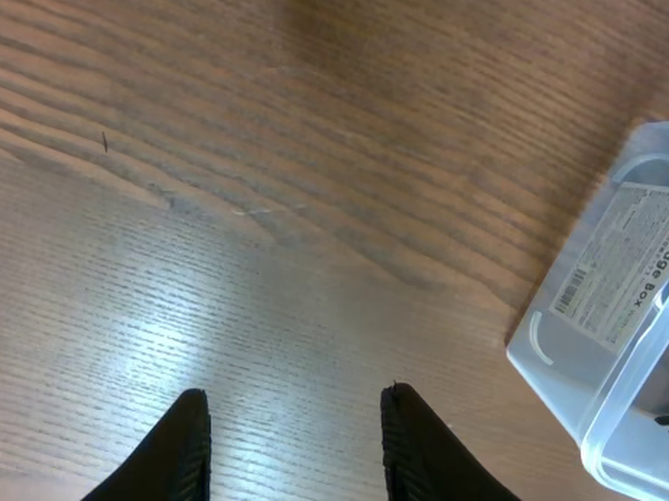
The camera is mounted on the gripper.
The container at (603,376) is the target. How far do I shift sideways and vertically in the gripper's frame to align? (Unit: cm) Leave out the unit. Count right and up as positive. [12.8, -7.3]
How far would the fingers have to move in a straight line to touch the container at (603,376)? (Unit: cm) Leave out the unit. 17.3
